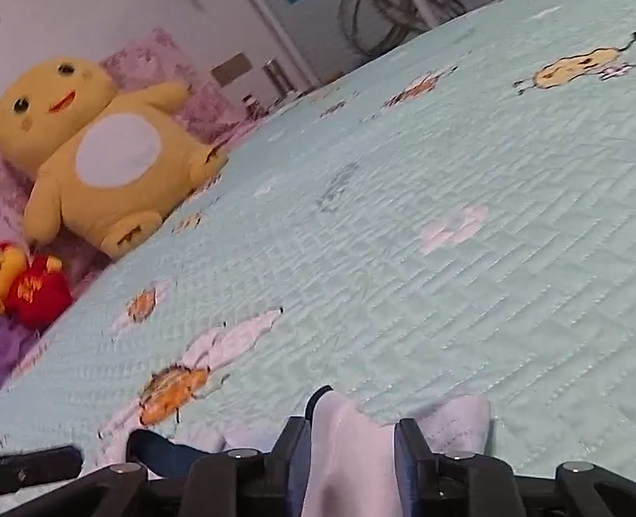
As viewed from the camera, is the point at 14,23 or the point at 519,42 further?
the point at 14,23

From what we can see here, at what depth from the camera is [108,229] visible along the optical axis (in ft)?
3.952

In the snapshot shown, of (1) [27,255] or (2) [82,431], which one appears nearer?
(2) [82,431]

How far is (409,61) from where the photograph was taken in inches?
40.01

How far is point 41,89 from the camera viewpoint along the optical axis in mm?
1191

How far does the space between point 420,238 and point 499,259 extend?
0.278 ft

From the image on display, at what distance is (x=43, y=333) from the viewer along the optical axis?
1.059m

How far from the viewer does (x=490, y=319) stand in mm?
232

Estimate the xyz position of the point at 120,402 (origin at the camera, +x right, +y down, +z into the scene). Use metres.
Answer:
(-0.177, 0.125, 0.447)

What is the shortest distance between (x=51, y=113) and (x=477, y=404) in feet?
4.260

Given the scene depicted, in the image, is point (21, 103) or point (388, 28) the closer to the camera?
point (21, 103)

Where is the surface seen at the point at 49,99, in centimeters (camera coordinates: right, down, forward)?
(-66.8, -40.1, 118.9)

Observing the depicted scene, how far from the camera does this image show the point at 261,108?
201.5 centimetres

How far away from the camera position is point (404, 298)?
293 millimetres

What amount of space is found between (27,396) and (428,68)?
80.7 centimetres

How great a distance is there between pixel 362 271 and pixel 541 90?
254 mm

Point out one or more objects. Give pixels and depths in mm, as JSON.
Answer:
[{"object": "yellow plush toy", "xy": [94, 148], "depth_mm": 1216}, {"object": "garment", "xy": [456, 416], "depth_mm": 179}]

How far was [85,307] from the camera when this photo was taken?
0.944 metres
